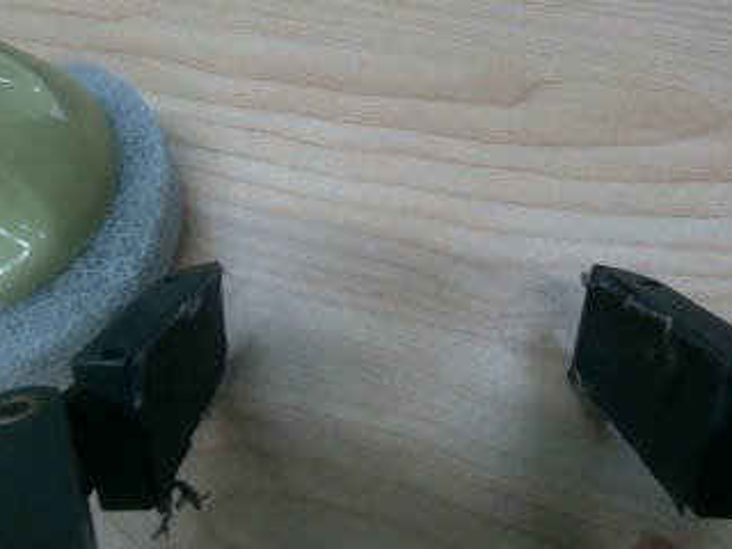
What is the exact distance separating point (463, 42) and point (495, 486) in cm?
12.6

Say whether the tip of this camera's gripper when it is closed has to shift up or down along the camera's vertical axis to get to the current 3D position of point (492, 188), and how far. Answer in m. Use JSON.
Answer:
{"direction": "up", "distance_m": 0.028}

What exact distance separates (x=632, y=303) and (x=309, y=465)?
6.3 centimetres

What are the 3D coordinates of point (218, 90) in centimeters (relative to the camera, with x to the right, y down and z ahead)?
(-4.2, -5.3, 14.1)

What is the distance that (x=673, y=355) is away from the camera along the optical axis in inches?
2.73

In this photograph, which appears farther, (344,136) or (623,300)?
(344,136)

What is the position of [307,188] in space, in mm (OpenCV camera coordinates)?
(-15, -22, 125)

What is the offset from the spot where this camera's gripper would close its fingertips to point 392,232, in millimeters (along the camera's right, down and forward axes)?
(1, -17, 7)

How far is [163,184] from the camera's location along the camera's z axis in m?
0.106

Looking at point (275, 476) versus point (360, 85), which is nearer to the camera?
point (275, 476)

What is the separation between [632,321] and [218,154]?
10.3cm

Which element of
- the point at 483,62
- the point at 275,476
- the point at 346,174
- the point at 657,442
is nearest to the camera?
the point at 657,442

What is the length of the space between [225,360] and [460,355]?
49 millimetres

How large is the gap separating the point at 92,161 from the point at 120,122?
1.9 centimetres

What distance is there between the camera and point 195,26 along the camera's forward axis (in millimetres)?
155

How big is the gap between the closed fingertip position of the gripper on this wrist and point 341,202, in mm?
29

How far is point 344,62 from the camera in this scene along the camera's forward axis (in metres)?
0.148

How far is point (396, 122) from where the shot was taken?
137 mm

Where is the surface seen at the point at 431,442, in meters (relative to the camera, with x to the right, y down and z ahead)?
(0.013, 0.033, 0.097)

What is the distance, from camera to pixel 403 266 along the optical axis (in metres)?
0.115

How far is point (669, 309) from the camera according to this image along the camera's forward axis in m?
0.073

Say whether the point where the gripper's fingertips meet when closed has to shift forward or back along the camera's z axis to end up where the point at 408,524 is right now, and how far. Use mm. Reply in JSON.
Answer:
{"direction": "back", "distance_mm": 22}

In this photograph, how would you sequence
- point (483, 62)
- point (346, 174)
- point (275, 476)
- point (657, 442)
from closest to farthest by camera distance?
point (657, 442) < point (275, 476) < point (346, 174) < point (483, 62)

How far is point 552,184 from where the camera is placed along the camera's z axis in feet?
0.420

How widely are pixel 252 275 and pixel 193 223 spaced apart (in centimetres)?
2.1

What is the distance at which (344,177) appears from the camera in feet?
0.418

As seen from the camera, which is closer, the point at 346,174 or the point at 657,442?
the point at 657,442
